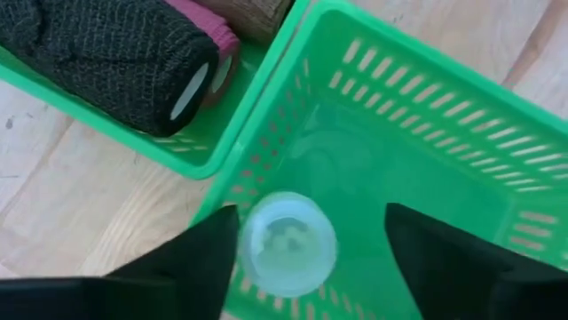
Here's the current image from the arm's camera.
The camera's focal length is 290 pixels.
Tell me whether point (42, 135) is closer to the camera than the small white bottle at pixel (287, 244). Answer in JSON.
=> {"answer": false}
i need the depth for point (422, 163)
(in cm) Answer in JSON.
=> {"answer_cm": 16.0}
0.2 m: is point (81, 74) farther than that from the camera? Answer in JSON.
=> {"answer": false}
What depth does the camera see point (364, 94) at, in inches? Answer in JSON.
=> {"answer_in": 5.6}
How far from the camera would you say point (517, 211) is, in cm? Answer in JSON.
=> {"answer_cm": 15.8}
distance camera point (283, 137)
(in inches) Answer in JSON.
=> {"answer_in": 5.9}
